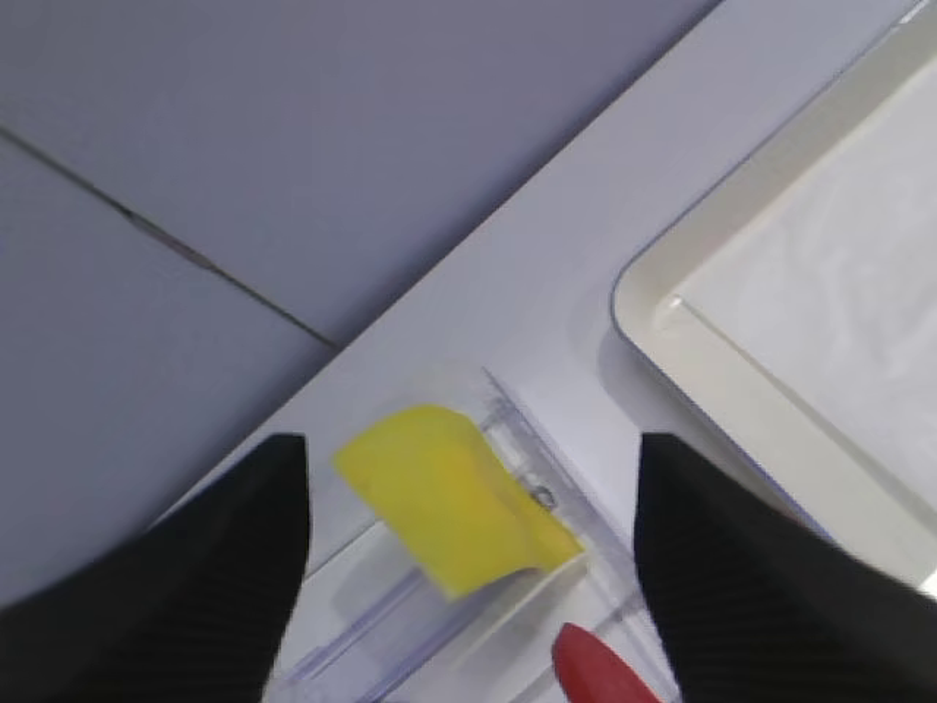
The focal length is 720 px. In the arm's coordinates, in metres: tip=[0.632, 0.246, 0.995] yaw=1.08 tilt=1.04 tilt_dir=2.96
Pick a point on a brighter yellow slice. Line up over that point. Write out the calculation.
Brighter yellow slice: at (454, 498)
Going straight down, the gripper lands at: (710, 649)
Gap right in the picture: about -0.068 m
Gap up in the picture: about 0.046 m
Picture right, in the arm's axes = (cos(yaw), sin(yaw)) = (cos(1.08), sin(1.08)) = (0.471, 0.882)
Picture up, in the arm's axes = (-sin(yaw), cos(yaw)) = (-0.882, 0.471)
Move = gap right * picture right + gap up * picture up = -0.068 * (0.471, 0.882) + 0.046 * (-0.882, 0.471) = (-0.073, -0.038) m
Target = tip + move = (0.632, 0.246) + (-0.073, -0.038) = (0.559, 0.208) m
Length of the move = sqrt((-0.073)^2 + (-0.038)^2) = 0.082 m
Already lined up (within 0.02 m)? 0.082 >= 0.02, so no
